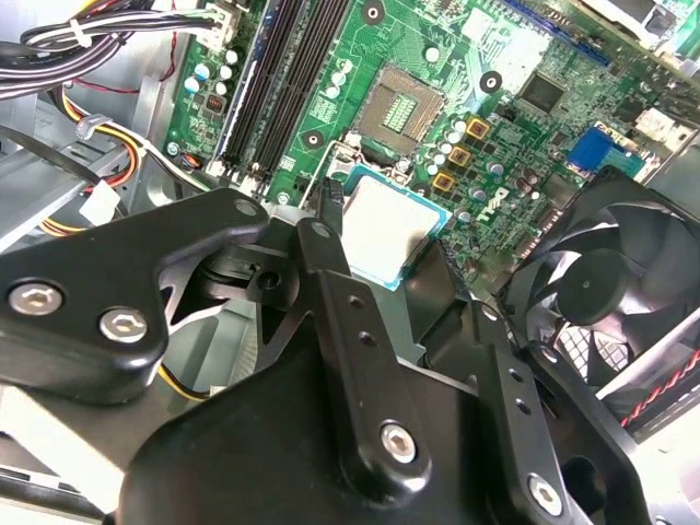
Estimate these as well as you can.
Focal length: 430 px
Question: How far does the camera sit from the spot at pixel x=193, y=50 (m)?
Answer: roughly 0.234 m

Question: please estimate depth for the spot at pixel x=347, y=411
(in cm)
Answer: roughly 6.5 cm

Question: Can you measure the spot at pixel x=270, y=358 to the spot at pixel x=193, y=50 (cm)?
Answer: roughly 20.4 cm

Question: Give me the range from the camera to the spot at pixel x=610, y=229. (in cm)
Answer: roughly 21.7 cm

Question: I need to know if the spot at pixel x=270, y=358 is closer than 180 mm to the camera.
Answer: yes

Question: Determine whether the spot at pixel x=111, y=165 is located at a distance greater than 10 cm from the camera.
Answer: yes

